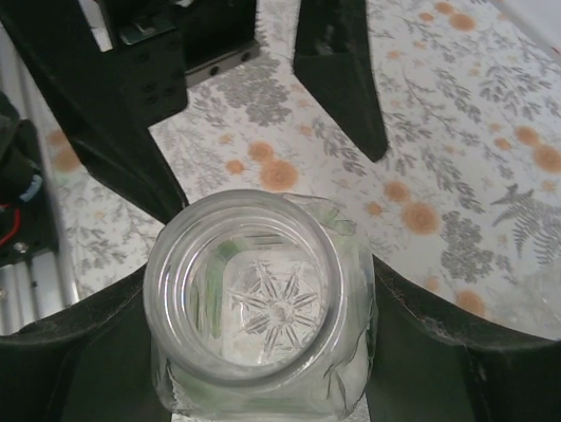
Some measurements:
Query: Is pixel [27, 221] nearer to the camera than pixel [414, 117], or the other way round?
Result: Pixel [27, 221] is closest.
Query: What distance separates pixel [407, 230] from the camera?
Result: Maybe 48 cm.
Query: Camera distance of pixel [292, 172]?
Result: About 51 cm from the camera.
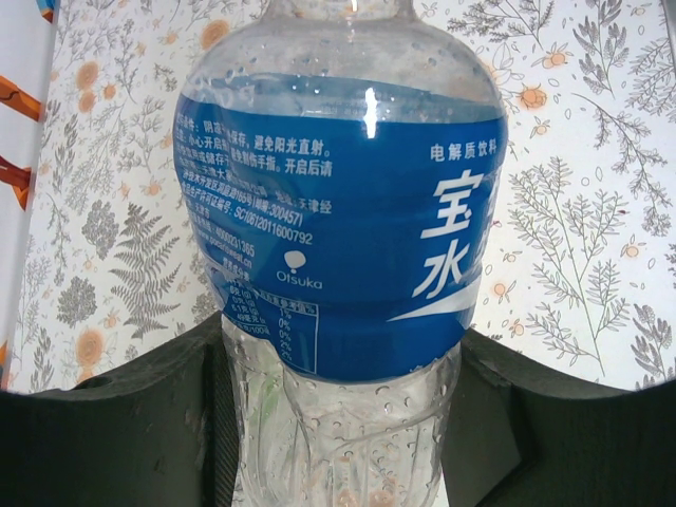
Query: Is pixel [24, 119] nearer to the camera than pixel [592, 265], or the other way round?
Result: Pixel [592, 265] is closest.
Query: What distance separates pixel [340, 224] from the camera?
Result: Maybe 6 cm.
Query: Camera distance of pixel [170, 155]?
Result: About 47 cm from the camera.
